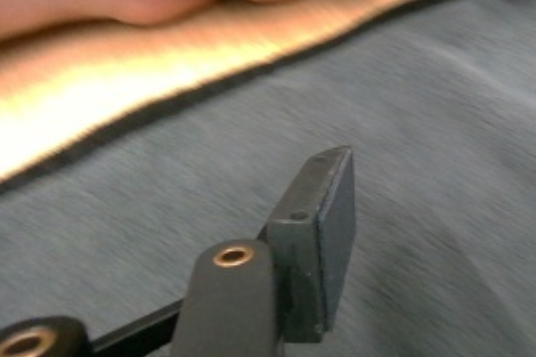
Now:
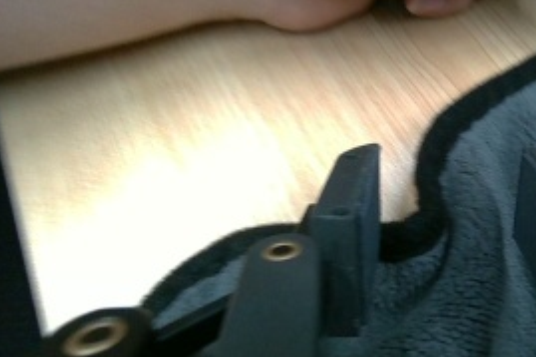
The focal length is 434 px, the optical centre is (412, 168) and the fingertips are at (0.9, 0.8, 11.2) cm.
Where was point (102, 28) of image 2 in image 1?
out of view
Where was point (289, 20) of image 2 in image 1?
[135, 15]
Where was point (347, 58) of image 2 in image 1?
[196, 45]
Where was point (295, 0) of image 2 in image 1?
out of view
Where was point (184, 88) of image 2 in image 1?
[42, 82]
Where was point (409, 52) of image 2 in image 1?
[252, 35]
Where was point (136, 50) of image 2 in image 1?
out of view
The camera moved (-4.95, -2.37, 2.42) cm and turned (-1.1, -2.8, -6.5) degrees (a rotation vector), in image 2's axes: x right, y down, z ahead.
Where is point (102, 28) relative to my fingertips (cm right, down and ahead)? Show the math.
Match in image 1: out of view, so can't triangulate
Depth by eye ~ 13.0 cm
Right of the camera = (x - centre x) * depth / focal length = (102 - 412) * 13.0 / 434 = -9.3 cm
Down from the camera = (y - centre y) * depth / focal length = (28 - 168) * 13.0 / 434 = -4.2 cm
Offset = (right, down, depth) - fingertips = (-9.3, -4.2, 13.0) - (0.9, 0.8, 11.2) = (-10.2, -5.0, 1.8) cm
Is that point where the fingertips would close? no
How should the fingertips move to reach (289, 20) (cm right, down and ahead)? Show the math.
Match in image 1: (135, 15)
Lens distortion: small
Without the rotation = (135, 15) rotated by (1.1, 2.8, 6.5) degrees = (181, -19)
Shift in x = 181 - 289 = -108 px
Pixels from centre = 181 - 412 = -231 px
Depth = (focal length * move right - pixels from centre * move ahead) / shift = (434 * (-4.95) - (-231) * 2.42) / (-108) = (-2148.3 - (-559.02)) / (-108) = -1589.28 / (-108) = 14.7 cm
Right of the camera = (x - centre x) * depth / focal length = (289 - 412) * 14.7 / 434 = -4.2 cm
Down from the camera = (y - centre y) * depth / focal length = (20 - 168) * 14.7 / 434 = -5.0 cm
Offset = (right, down, depth) - fingertips = (-4.2, -5.0, 14.7) - (0.9, 0.8, 11.2) = (-5.1, -5.8, 3.5) cm
Is that point where the fingertips would close? no
